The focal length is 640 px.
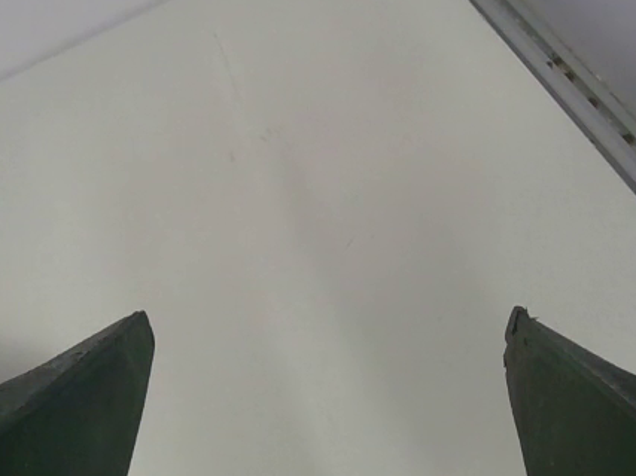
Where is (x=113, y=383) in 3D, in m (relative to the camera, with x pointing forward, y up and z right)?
(0.122, -0.028, -0.039)

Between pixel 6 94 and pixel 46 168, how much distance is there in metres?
0.142

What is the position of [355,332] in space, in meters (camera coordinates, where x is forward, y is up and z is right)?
(0.424, -0.063, 0.025)

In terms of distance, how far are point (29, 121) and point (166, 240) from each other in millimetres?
243

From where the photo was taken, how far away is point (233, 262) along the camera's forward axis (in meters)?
0.482

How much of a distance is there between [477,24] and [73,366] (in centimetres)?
51.6

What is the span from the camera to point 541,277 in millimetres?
410

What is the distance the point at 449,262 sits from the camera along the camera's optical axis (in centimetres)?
43.3

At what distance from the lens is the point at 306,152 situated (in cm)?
52.1

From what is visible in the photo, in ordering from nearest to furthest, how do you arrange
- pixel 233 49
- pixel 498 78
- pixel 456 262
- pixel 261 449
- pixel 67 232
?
pixel 261 449
pixel 456 262
pixel 498 78
pixel 67 232
pixel 233 49

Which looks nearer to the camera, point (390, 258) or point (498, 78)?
point (390, 258)

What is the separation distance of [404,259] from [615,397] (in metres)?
0.352

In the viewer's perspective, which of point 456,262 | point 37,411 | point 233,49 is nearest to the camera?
point 37,411

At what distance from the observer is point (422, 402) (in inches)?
15.22

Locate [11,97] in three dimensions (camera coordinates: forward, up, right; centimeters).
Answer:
(67.6, 14.6, -31.9)

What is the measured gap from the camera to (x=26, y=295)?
1.717ft

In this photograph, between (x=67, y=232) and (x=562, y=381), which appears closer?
(x=562, y=381)

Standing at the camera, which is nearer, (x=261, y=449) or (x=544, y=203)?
(x=261, y=449)

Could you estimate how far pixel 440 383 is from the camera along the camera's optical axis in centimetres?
39.0

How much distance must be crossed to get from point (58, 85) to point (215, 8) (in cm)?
17.8

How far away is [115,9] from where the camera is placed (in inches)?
27.03

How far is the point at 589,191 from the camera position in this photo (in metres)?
0.434

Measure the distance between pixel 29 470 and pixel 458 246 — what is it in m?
0.377
